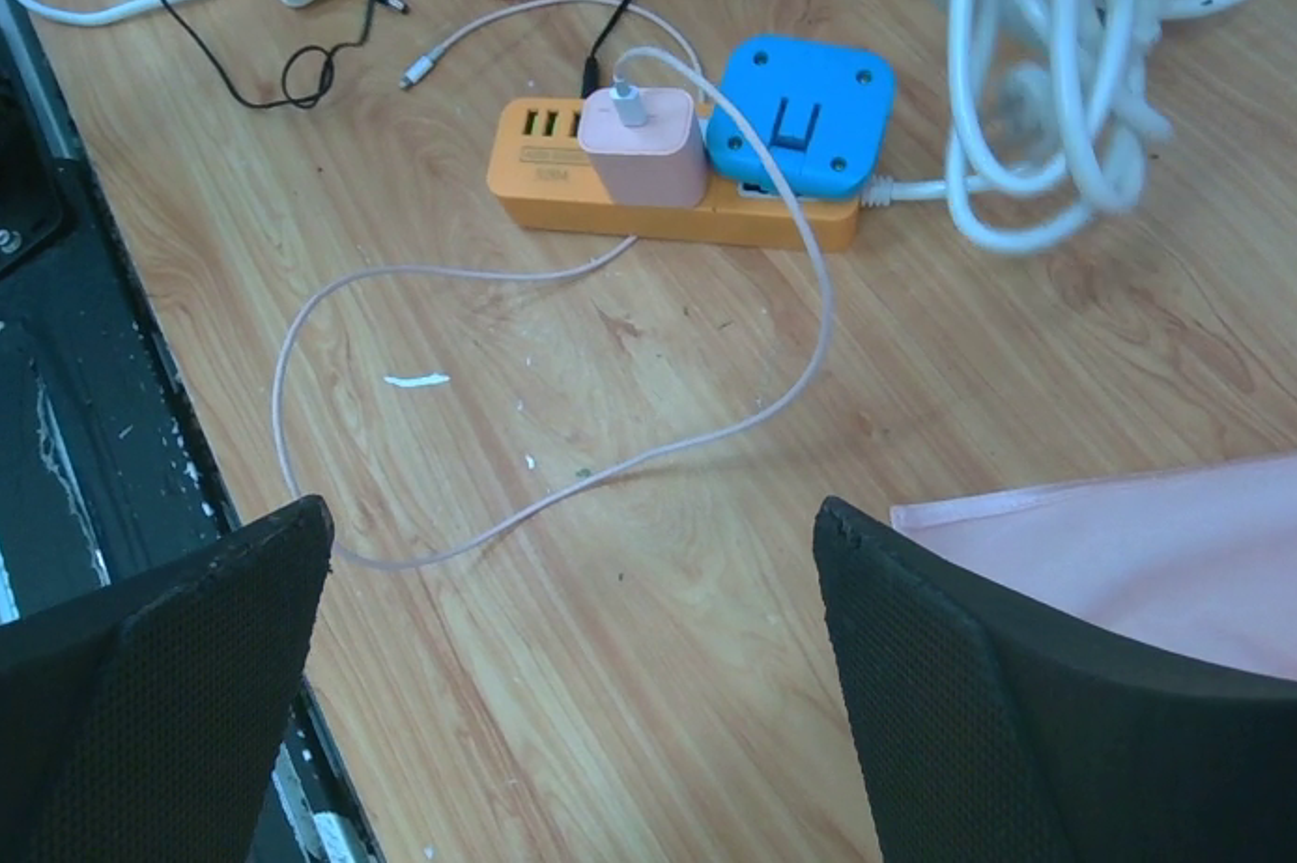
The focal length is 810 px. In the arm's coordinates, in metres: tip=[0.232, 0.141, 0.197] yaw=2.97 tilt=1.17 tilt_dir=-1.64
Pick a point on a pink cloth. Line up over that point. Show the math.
Pink cloth: at (1228, 563)
Going straight down, the gripper lands at: (694, 587)
Gap right in the picture ~ 0.184 m
Gap up in the picture ~ 0.003 m
Picture right, in the arm's axes = (cos(yaw), sin(yaw)) = (cos(2.97), sin(2.97)) = (-0.985, 0.171)
Picture up, in the arm's axes = (-sin(yaw), cos(yaw)) = (-0.171, -0.985)
Move = gap right * picture right + gap up * picture up = 0.184 * (-0.985, 0.171) + 0.003 * (-0.171, -0.985) = (-0.182, 0.029) m
Target = tip + move = (0.232, 0.141) + (-0.182, 0.029) = (0.050, 0.170) m
Length of the move = sqrt((-0.182)**2 + 0.029**2) = 0.184 m
Lined up to begin with (within 0.02 m)? 0.184 >= 0.02, so no
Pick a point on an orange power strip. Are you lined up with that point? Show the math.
Orange power strip: at (546, 185)
Going straight down, the gripper lands at: (694, 587)
Gap right in the picture ~ -0.055 m
Gap up in the picture ~ 0.168 m
Picture right, in the arm's axes = (cos(yaw), sin(yaw)) = (cos(2.97), sin(2.97)) = (-0.985, 0.171)
Picture up, in the arm's axes = (-sin(yaw), cos(yaw)) = (-0.171, -0.985)
Move = gap right * picture right + gap up * picture up = -0.055 * (-0.985, 0.171) + 0.168 * (-0.171, -0.985) = (0.025, -0.175) m
Target = tip + move = (0.232, 0.141) + (0.025, -0.175) = (0.257, -0.034) m
Length of the move = sqrt(0.025**2 + (-0.175)**2) = 0.177 m
Lined up (within 0.02 m)? 0.177 >= 0.02, so no
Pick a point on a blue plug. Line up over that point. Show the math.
Blue plug: at (810, 88)
Going straight down, the gripper lands at: (694, 587)
Gap right in the picture ~ 0.057 m
Gap up in the picture ~ 0.179 m
Picture right, in the arm's axes = (cos(yaw), sin(yaw)) = (cos(2.97), sin(2.97)) = (-0.985, 0.171)
Picture up, in the arm's axes = (-sin(yaw), cos(yaw)) = (-0.171, -0.985)
Move = gap right * picture right + gap up * picture up = 0.057 * (-0.985, 0.171) + 0.179 * (-0.171, -0.985) = (-0.087, -0.167) m
Target = tip + move = (0.232, 0.141) + (-0.087, -0.167) = (0.145, -0.026) m
Length of the move = sqrt((-0.087)**2 + (-0.167)**2) = 0.188 m
Lined up to begin with (within 0.02 m)? 0.188 >= 0.02, so no
